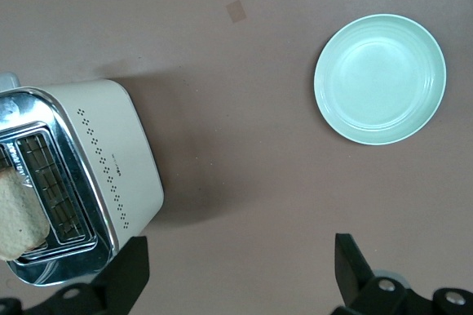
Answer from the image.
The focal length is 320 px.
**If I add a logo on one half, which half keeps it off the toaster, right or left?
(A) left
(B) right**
(B)

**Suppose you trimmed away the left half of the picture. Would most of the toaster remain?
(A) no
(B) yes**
(A)

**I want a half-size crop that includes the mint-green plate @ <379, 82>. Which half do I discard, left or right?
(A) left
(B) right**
(A)

